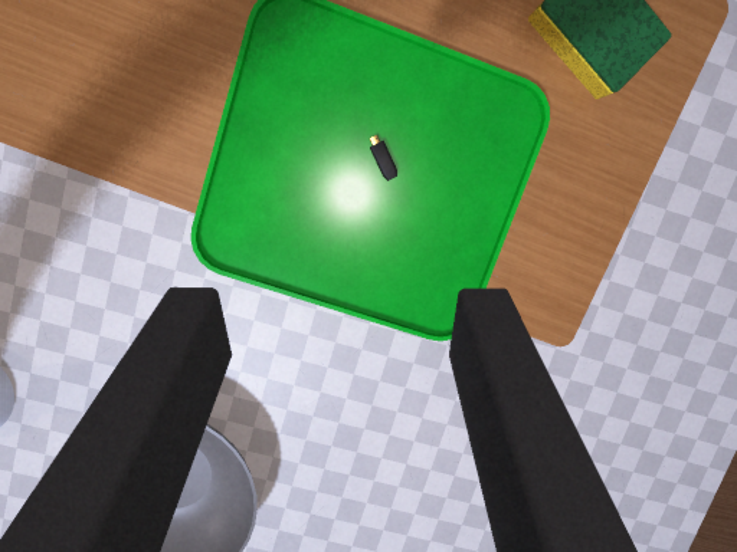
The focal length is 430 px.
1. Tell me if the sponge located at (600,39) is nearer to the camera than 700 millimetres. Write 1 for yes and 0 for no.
1
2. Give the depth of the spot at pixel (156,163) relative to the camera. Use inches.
About 14.8 inches
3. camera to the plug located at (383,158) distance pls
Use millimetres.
About 375 millimetres
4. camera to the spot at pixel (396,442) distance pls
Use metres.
About 0.440 metres
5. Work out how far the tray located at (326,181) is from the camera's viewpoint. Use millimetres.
About 384 millimetres
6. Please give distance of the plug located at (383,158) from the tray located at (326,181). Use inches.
About 2.2 inches
